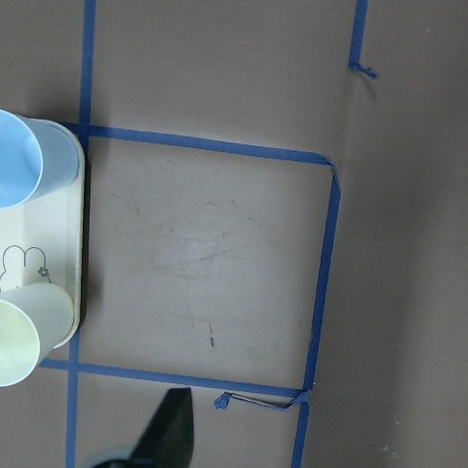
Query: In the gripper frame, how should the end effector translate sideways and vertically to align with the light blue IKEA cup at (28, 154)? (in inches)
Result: Left by 10.7 inches / up by 3.8 inches.
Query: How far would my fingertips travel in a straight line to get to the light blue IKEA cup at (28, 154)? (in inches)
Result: Roughly 15.9 inches.
